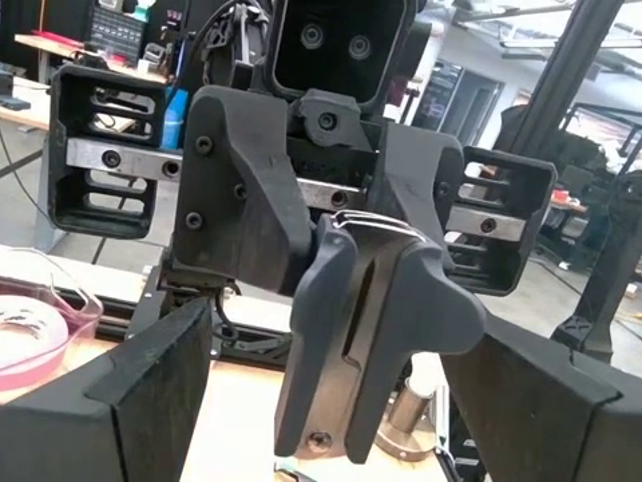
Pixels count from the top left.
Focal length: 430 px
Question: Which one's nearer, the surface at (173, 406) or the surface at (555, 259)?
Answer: the surface at (173, 406)

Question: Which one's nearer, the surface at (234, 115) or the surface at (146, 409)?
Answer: the surface at (146, 409)

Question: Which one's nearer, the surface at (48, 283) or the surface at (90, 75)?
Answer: the surface at (90, 75)

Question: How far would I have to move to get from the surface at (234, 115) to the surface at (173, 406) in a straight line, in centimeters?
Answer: 8.3 cm

